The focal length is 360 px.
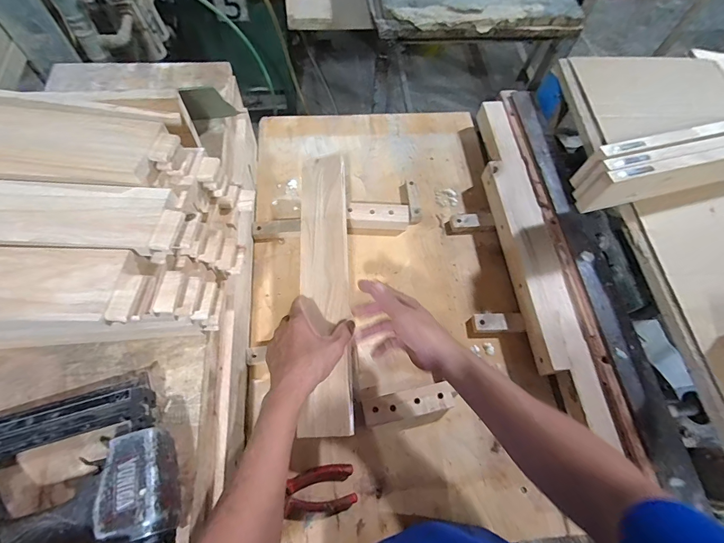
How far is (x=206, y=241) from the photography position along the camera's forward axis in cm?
44.5

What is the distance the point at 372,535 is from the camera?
1.626 feet

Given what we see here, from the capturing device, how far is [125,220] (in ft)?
1.193

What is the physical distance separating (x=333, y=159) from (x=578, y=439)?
541 millimetres

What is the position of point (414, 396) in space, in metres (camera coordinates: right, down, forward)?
(0.081, 0.192, 0.549)

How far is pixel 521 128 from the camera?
73.5 cm

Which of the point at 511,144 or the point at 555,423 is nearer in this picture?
the point at 555,423

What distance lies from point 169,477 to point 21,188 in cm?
33.1

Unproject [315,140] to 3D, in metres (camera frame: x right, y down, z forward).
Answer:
(-0.104, -0.291, 0.795)

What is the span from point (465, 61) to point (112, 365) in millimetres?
2409

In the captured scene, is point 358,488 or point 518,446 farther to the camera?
point 358,488

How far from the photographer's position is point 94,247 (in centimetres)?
34.6

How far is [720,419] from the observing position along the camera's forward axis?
456 millimetres

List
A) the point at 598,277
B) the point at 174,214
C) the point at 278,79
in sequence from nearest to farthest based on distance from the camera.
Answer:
the point at 174,214, the point at 598,277, the point at 278,79

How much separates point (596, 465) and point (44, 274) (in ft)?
1.877

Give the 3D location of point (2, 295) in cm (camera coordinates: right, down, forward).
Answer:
(-32.7, 2.1, 32.6)

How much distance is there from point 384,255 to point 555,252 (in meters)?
0.303

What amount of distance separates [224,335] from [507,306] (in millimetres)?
481

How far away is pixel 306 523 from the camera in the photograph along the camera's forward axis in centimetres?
49.6

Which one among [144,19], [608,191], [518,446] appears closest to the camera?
[518,446]

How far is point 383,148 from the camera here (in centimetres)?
79.6

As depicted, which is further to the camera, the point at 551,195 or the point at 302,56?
the point at 302,56

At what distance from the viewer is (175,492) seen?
0.357 metres
